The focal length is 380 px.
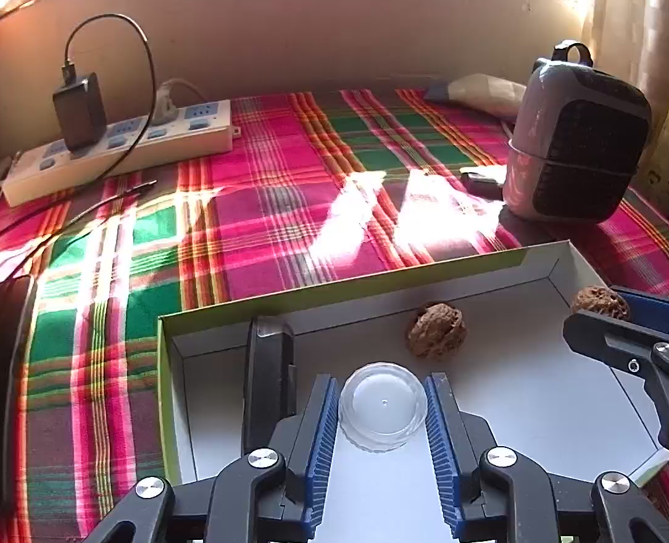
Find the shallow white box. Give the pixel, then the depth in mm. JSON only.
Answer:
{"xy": [361, 284], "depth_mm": 182}

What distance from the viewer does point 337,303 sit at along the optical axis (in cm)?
18.6

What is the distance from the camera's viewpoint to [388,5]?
1.319ft

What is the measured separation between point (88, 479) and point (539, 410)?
230 mm

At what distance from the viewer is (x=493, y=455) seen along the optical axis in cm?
7.2

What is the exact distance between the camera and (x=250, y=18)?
1.243 feet

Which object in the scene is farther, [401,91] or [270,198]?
[401,91]

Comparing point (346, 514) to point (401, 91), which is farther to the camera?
point (401, 91)

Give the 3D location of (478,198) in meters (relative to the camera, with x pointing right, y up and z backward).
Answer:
(0.116, 0.060, -0.291)

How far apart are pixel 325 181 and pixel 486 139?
0.21 metres

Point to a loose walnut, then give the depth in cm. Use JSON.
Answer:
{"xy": [437, 339], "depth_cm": 17.2}

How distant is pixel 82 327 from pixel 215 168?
0.17 metres

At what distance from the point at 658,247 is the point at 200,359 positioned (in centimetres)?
40.1

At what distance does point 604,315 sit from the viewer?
0.12 meters

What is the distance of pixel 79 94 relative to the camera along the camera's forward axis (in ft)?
0.85

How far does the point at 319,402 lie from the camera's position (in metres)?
0.10

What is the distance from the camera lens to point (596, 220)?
0.26 metres

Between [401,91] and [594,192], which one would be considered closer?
[594,192]

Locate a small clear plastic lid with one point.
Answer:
(380, 403)

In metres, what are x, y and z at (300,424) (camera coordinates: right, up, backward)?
(-0.010, -0.040, -0.094)
